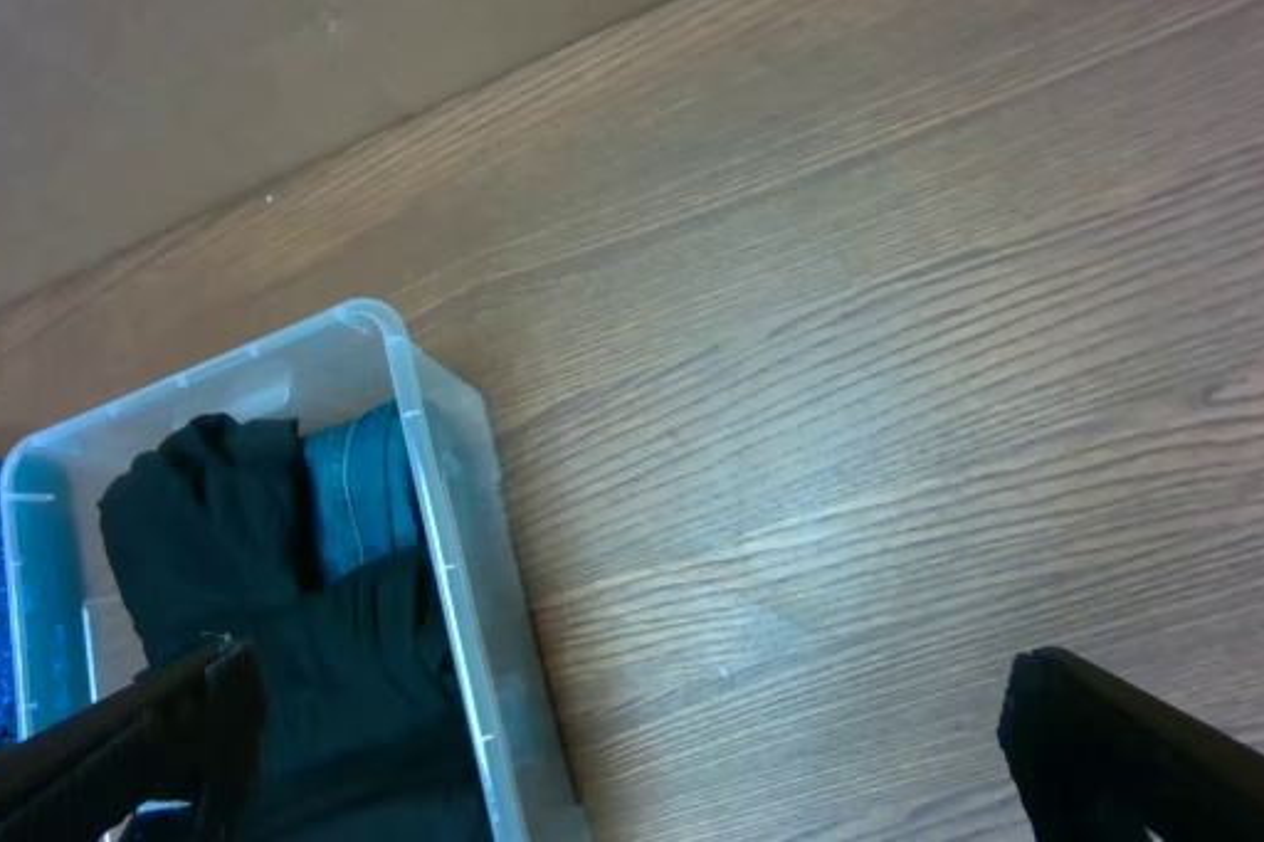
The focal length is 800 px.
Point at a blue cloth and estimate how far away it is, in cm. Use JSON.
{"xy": [356, 455], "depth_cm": 47.1}
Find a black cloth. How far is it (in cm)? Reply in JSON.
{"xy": [369, 764], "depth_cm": 40.9}
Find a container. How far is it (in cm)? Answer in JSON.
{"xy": [334, 364], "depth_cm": 46.5}
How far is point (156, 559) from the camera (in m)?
0.463
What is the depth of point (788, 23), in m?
0.544
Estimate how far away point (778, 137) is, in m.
0.529
